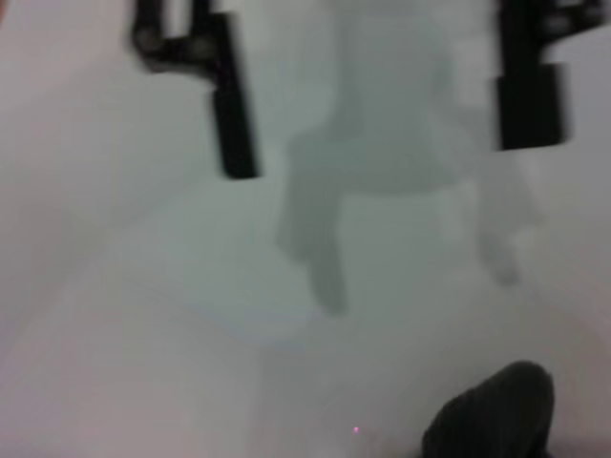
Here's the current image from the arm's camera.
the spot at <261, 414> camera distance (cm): 22
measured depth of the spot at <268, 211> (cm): 24
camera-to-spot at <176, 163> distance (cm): 25
